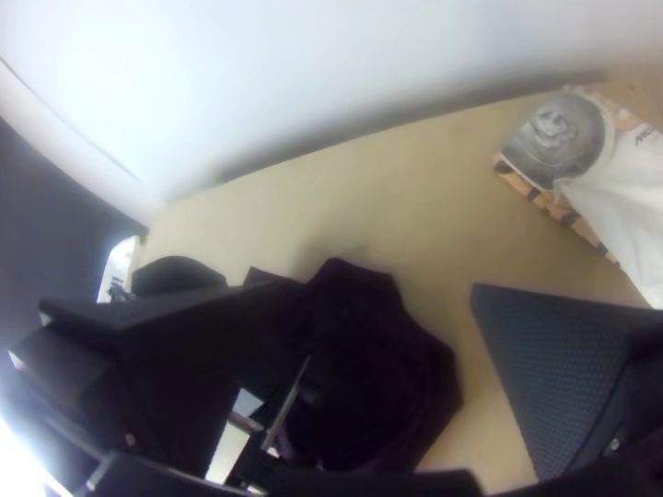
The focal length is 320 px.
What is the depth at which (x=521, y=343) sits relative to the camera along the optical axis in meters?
0.070

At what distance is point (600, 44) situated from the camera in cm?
35.3

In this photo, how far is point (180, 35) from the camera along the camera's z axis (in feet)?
1.731

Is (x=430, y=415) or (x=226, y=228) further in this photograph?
(x=226, y=228)

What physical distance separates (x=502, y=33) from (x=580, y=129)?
1.053ft

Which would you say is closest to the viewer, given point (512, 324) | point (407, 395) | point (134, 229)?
point (512, 324)

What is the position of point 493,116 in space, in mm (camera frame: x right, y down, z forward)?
(227, -185, 378)

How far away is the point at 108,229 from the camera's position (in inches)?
60.79

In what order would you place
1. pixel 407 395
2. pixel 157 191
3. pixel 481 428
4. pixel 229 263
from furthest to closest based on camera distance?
pixel 157 191 → pixel 229 263 → pixel 407 395 → pixel 481 428

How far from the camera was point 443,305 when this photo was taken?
327 mm

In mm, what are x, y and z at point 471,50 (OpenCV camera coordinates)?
(258, -377, 473)

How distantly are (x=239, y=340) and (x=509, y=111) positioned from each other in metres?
0.446

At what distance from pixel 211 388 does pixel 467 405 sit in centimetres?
28.4

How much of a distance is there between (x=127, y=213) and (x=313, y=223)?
65.50 inches

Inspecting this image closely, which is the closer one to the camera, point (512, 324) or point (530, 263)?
point (512, 324)

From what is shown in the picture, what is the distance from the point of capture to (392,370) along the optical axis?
0.314m

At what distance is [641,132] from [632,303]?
7.29 inches

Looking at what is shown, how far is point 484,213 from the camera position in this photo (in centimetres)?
33.7

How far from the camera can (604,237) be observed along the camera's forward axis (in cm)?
22.0

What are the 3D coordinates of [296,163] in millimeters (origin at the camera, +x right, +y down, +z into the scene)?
(-68, -157, 573)

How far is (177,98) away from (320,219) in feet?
1.972

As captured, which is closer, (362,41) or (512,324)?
(512,324)

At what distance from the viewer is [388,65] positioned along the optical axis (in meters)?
0.552
